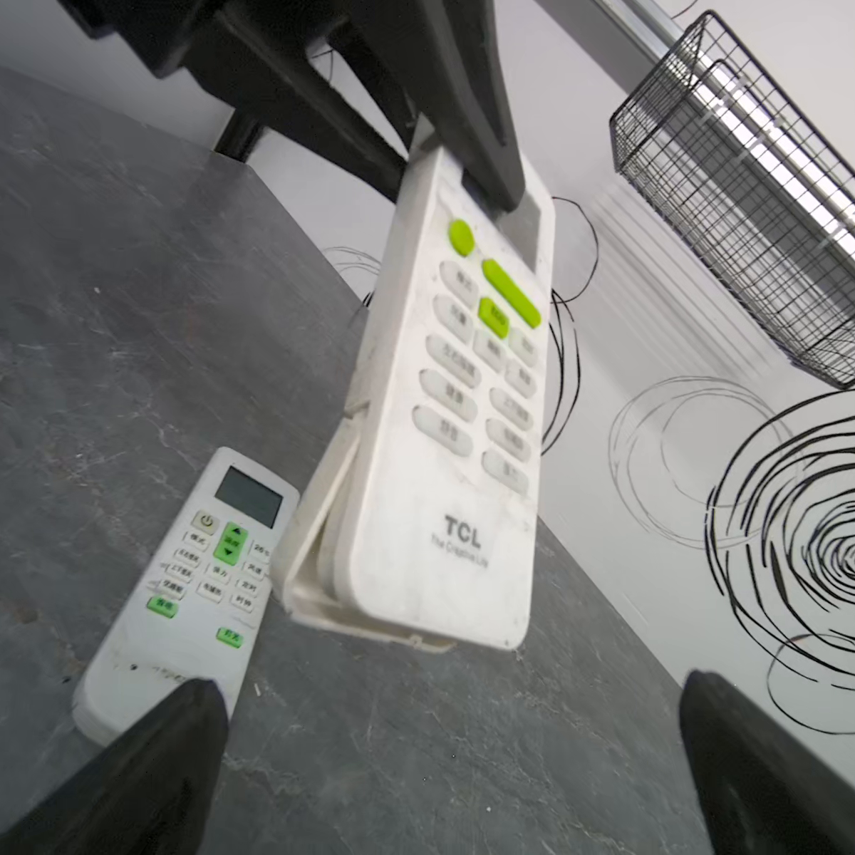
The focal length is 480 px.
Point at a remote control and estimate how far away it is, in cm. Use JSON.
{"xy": [188, 621], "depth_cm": 20.2}
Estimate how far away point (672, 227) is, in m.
0.497
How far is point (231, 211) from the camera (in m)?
0.521
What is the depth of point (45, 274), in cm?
28.9
